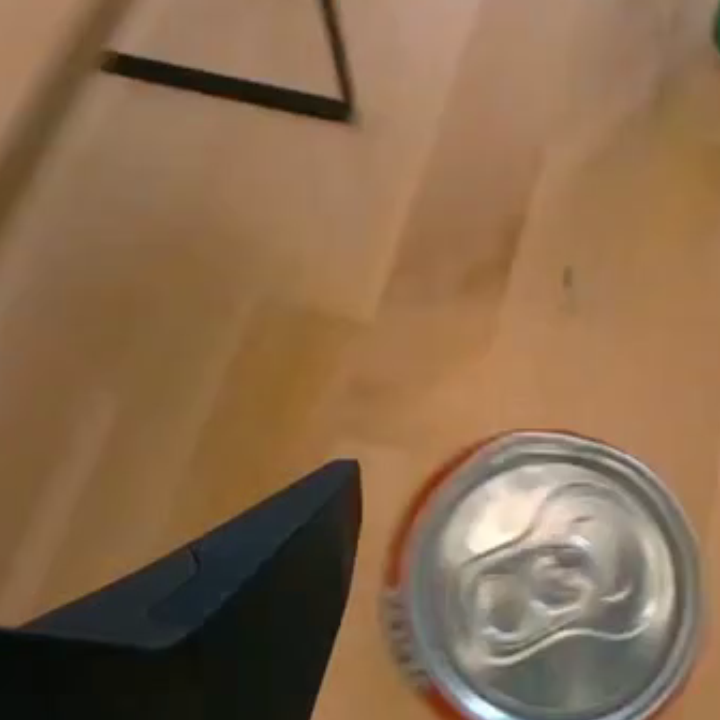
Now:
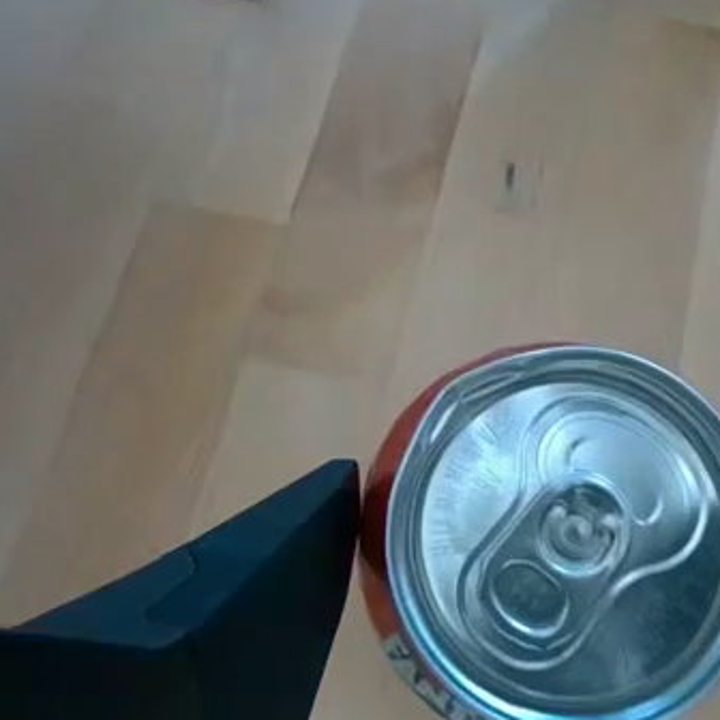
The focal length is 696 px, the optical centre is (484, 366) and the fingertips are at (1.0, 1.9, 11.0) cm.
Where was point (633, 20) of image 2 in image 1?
[675, 144]
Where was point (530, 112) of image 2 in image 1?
[584, 226]
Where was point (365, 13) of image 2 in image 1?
[441, 139]
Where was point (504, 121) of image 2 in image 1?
[563, 233]
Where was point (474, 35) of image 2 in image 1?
[536, 157]
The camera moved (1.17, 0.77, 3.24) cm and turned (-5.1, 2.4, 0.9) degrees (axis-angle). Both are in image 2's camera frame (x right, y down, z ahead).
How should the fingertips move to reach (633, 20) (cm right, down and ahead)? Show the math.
In image 1: (675, 144)
Lens distortion: small
Corrected for the turn = (675, 144) rotated by (5.1, -2.4, -0.9) degrees = (646, 73)
Disparity in y = 73 - 20 = 53 px
Pixels from centre = 73 - 366 = -293 px
Depth = (focal length × move down - pixels from centre × move ahead) / disparity = (696 × 0.77 - (-293) × 3.24) / 53 = (535.92 - (-949.32)) / 53 = 1485.24 / 53 = 28.0 cm
Right of the camera = (x - centre x) × depth / focal length = (633 - 484) × 28.0 / 696 = 6.0 cm
Down from the camera = (y - centre y) × depth / focal length = (20 - 366) × 28.0 / 696 = -13.9 cm
From the fingertips = (right, down, depth) - fingertips = (6.0, -13.9, 28.0) - (1.0, 1.9, 11.0) = (5.0, -15.8, 17.0) cm
Would closing now pinch that exact spot? no
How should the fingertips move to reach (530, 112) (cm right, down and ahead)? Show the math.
In image 1: (584, 226)
Lens distortion: small
Corrected for the turn = (584, 226) rotated by (5.1, -2.4, -0.9) degrees = (554, 160)
Disparity in y = 160 - 112 = 48 px
Pixels from centre = 160 - 366 = -206 px
Depth = (focal length × move down - pixels from centre × move ahead) / disparity = (696 × 0.77 - (-206) × 3.24) / 48 = (535.92 - (-667.44)) / 48 = 1203.36 / 48 = 25.1 cm
Right of the camera = (x - centre x) × depth / focal length = (530 - 484) × 25.1 / 696 = 1.7 cm
Down from the camera = (y - centre y) × depth / focal length = (112 - 366) × 25.1 / 696 = -9.2 cm
From the fingertips = (right, down, depth) - fingertips = (1.7, -9.2, 25.1) - (1.0, 1.9, 11.0) = (0.7, -11.1, 14.1) cm
Would closing now pinch that exact spot? no
